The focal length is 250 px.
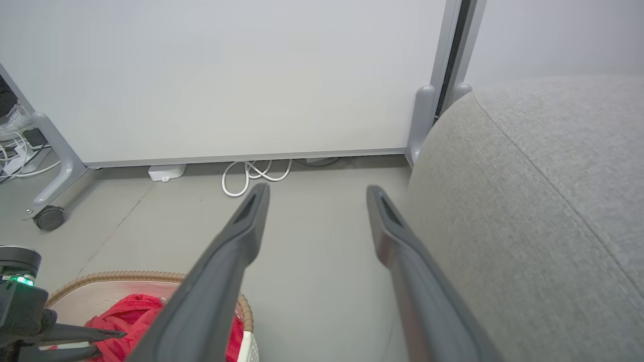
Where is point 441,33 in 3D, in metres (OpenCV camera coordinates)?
(0.236, -0.283, 0.463)

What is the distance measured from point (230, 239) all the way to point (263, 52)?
0.506 m

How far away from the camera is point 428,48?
47.9 centimetres

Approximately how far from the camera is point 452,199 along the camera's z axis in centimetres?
23.5

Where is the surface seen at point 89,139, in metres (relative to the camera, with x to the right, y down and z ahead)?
(-0.614, -0.110, 0.637)

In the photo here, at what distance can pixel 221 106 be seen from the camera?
56.9 cm

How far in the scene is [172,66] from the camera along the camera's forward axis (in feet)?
1.678

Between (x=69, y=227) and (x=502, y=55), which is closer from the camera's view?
(x=502, y=55)

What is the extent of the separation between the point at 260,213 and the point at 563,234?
169 mm

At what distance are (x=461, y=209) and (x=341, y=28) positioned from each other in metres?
0.408

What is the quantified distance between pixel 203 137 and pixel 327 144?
1.039 feet

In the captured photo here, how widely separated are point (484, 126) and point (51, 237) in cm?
92.6

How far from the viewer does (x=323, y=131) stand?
1.997ft

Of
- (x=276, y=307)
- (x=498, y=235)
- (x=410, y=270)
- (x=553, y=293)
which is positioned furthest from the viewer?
(x=276, y=307)

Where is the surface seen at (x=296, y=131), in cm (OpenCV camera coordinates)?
(-5.7, -12.2, 61.0)

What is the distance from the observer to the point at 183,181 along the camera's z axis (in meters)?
0.721

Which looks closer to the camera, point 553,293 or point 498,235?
point 553,293

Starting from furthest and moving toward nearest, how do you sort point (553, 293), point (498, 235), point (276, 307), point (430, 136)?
point (276, 307) > point (430, 136) > point (498, 235) > point (553, 293)

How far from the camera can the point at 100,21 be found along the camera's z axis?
45.5 centimetres

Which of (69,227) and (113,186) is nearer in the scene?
(69,227)

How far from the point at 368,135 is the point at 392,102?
0.097 meters

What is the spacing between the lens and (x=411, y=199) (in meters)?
0.366

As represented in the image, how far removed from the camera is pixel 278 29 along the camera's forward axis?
464 millimetres
